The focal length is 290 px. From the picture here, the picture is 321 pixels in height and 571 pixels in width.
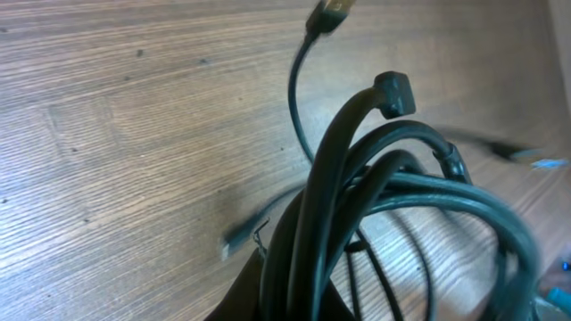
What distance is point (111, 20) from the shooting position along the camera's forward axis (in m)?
0.225

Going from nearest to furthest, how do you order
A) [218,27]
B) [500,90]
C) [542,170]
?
1. [218,27]
2. [500,90]
3. [542,170]

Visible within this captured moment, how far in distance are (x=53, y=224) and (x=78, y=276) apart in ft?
0.137

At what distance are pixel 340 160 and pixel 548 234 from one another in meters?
0.761

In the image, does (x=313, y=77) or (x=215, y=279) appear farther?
(x=313, y=77)

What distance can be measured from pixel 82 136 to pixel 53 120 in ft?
0.067

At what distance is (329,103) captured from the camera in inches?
12.93

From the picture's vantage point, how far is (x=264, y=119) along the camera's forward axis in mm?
287

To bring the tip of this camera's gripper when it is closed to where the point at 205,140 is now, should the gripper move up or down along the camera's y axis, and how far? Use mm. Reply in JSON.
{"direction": "up", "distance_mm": 52}

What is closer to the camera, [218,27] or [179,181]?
[179,181]

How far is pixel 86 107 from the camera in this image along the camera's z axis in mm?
214

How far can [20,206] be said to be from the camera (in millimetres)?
193

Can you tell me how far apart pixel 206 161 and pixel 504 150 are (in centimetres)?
54.0

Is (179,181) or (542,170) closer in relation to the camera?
(179,181)

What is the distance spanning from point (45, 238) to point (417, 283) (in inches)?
15.97

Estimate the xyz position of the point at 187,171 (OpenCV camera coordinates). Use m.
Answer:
(-0.084, 0.009, 0.248)

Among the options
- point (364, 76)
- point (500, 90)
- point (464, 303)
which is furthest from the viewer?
point (500, 90)

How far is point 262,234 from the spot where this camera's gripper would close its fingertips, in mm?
188

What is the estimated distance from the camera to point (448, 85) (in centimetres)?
44.6

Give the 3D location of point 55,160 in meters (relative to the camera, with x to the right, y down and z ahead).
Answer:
(-0.164, -0.001, 0.203)

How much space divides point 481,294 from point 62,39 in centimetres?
62.1

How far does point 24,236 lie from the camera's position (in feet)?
0.633

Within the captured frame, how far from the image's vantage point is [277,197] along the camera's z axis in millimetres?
289

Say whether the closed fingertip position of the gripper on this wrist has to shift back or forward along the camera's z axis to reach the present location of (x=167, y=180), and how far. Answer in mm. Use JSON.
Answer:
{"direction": "forward", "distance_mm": 144}

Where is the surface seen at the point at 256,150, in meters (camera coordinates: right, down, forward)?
(-0.029, -0.011, 0.281)

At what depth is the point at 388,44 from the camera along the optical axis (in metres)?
0.382

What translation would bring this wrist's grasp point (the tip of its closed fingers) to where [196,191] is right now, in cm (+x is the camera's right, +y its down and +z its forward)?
(-7.7, -0.8, 15.5)
